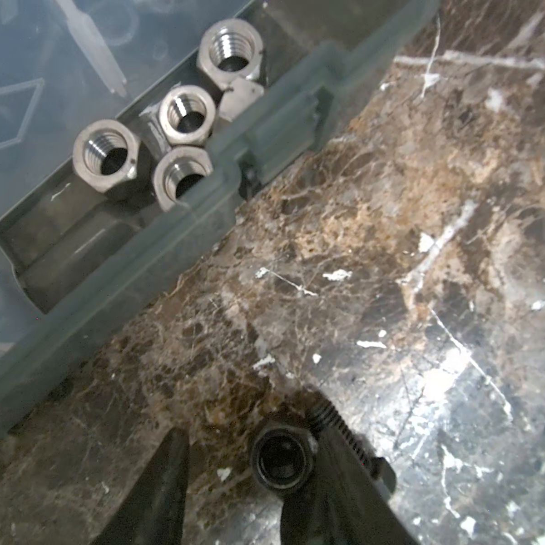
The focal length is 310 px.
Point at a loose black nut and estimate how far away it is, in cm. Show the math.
Position in the image: (281, 460)
Opposite edges: (252, 442), (311, 472)
Size in pixels = √((311 − 252)² + (472 − 442)²) = 66 px
Actual size ≈ 2.1 cm
Depth = focal length × actual size / size in pixels = 310 × 2.1 / 66 = 9.9 cm
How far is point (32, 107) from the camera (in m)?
0.095
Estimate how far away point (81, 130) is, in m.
0.114
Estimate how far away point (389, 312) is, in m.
0.116
